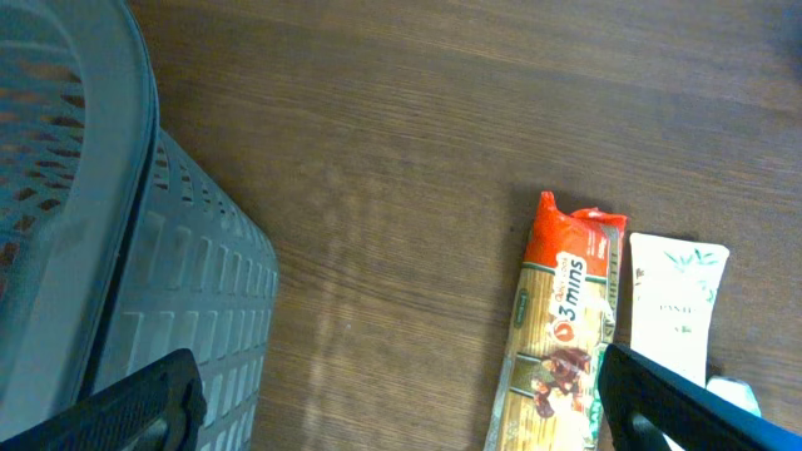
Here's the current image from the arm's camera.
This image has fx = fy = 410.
How much lateral travel brings the tool tip in line with the basket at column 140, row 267? Give it in centimeters. Round it. Just the number. Use signs: + is left.
Answer:
10
In the direction the gripper is pointing, how far off is the basket? Give it in centimeters. Round it. Just the number.
Answer:
6
